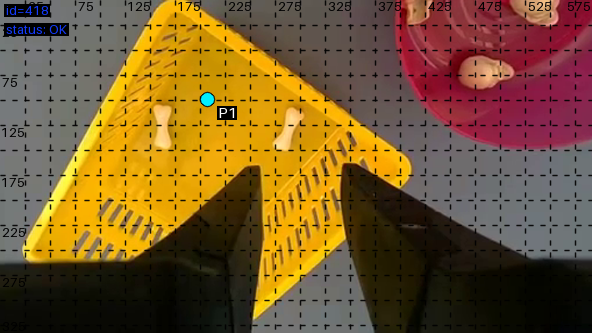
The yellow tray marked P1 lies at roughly 19.8 centimetres from the camera.
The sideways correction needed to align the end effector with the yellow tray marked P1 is 4.1 centimetres left.
